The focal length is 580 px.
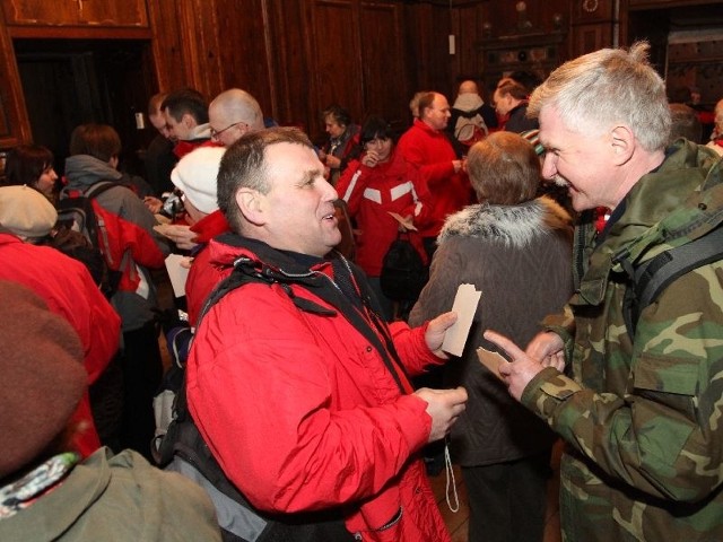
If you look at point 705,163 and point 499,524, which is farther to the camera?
point 499,524

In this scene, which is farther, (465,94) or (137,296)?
(465,94)

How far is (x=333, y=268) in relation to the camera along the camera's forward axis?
168 centimetres

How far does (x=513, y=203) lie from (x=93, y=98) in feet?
18.7

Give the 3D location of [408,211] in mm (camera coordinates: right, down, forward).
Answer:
(337, -427, 4203)

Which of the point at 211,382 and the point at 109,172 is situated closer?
the point at 211,382

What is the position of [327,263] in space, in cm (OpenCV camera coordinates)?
(-9, -2, 154)

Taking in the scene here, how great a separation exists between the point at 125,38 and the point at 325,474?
5686mm

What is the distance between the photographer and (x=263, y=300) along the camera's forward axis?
129cm

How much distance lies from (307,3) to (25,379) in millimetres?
7394

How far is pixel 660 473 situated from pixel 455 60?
944 centimetres

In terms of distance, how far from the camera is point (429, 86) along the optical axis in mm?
9422

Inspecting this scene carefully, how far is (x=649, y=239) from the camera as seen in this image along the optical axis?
47.8 inches

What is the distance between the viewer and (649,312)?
1.22 meters

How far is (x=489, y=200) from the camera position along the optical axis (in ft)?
7.08

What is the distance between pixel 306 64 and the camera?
7371 millimetres

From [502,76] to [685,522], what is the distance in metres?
8.93

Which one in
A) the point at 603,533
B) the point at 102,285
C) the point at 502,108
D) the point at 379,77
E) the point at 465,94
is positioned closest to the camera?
the point at 603,533

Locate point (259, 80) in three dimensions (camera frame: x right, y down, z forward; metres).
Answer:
(-1.21, -2.25, 6.89)

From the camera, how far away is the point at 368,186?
418cm

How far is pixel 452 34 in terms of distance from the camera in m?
9.66

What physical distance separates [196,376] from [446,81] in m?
9.33

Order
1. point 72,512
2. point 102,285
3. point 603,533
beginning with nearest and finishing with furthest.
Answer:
point 72,512, point 603,533, point 102,285
